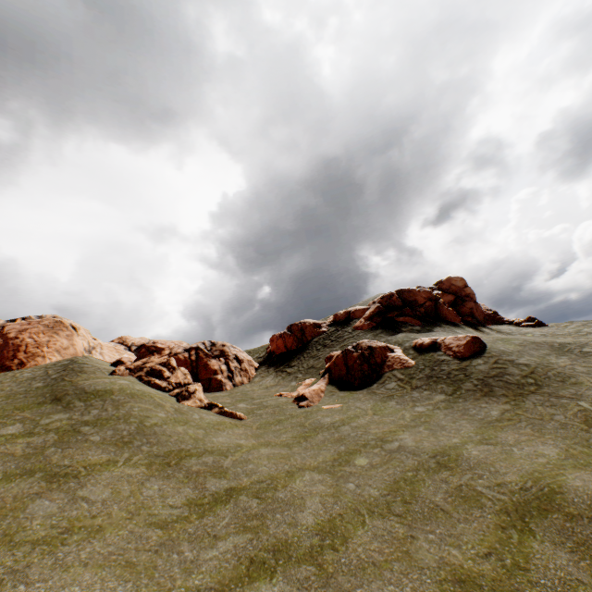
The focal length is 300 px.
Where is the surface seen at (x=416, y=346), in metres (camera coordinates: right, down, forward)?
(9.99, 4.17, 24.48)

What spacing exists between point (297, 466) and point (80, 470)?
8.10 metres

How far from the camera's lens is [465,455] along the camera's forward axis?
11477 millimetres

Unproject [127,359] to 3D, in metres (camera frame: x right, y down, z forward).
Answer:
(-18.02, 6.76, 31.59)

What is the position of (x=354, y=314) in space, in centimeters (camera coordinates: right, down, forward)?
(718, 221, 3619)

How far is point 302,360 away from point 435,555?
25035mm

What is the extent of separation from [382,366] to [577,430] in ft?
40.2

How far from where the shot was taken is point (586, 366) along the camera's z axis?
17828 mm

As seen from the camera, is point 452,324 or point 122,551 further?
point 452,324

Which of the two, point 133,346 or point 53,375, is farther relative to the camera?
point 133,346

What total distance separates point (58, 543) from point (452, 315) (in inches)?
1370

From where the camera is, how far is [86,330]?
52812 millimetres

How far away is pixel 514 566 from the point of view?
696 cm

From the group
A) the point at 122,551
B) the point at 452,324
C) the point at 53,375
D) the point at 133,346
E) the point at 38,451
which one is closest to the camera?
the point at 122,551

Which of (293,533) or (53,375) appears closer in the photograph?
(293,533)

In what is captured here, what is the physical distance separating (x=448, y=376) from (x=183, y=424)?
16.7m

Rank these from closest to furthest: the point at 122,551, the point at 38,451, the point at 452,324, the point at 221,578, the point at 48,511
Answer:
the point at 221,578 → the point at 122,551 → the point at 48,511 → the point at 38,451 → the point at 452,324

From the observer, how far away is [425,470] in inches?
434

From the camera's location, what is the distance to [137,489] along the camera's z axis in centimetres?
1021

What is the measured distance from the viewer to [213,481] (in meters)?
11.1

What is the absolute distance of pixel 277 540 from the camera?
8.26m

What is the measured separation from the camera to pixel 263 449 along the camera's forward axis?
1390 centimetres

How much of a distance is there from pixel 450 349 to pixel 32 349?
34167 mm
